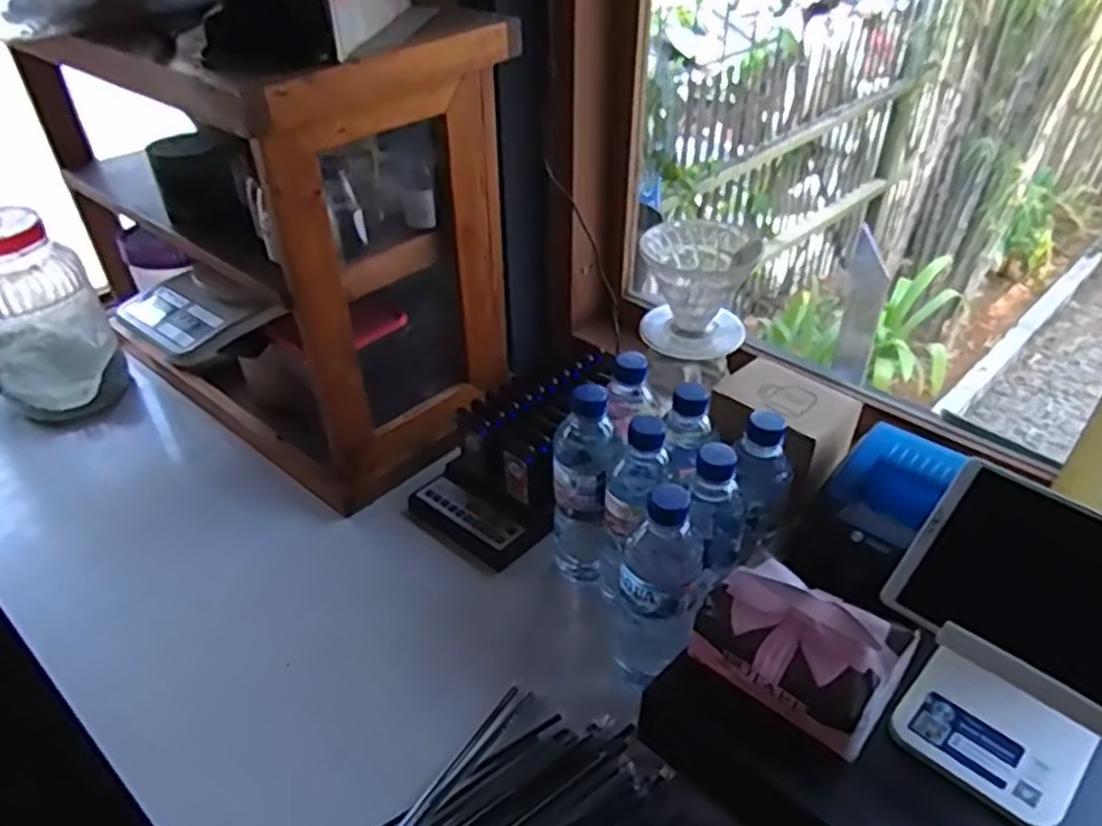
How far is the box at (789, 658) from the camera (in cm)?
58.3
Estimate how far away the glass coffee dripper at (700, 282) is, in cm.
75.9
